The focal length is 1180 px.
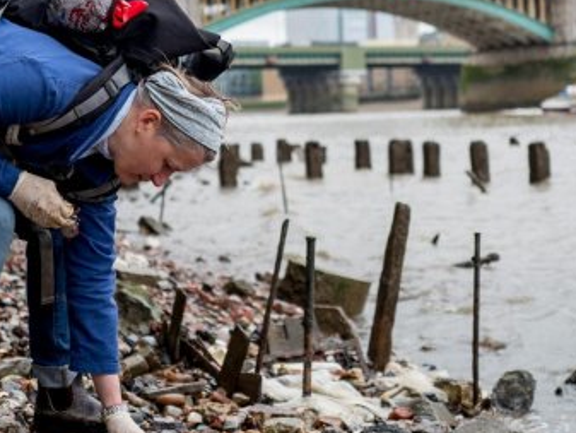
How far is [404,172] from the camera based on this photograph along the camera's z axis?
24.0 meters

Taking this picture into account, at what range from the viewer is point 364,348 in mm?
6717

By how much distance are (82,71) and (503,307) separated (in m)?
5.99

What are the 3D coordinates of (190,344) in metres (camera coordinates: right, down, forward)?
(-0.44, 0.58, 5.38)

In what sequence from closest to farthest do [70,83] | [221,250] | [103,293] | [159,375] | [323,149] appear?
[70,83] → [103,293] → [159,375] → [221,250] → [323,149]

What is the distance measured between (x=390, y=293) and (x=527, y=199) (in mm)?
12569

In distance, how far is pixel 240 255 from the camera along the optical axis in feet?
39.1

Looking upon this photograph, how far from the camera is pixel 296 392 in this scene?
516cm

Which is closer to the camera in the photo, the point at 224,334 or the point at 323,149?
the point at 224,334

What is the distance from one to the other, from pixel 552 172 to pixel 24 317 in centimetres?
1903

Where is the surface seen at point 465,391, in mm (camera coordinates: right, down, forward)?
(851, 834, 5630)

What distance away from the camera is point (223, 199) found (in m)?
19.3

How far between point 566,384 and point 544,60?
203 feet

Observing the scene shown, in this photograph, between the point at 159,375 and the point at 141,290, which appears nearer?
the point at 159,375

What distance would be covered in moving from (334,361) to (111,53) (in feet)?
10.5

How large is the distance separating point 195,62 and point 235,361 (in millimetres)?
1832

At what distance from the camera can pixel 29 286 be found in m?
3.65

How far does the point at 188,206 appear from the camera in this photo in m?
18.0

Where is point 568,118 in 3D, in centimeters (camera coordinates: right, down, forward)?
(1223, -425, 5129)

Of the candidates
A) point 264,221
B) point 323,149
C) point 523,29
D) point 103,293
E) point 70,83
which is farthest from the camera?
point 523,29

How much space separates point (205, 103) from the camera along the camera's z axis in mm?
3234

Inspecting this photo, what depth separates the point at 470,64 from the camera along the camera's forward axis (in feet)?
236

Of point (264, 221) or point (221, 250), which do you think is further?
point (264, 221)
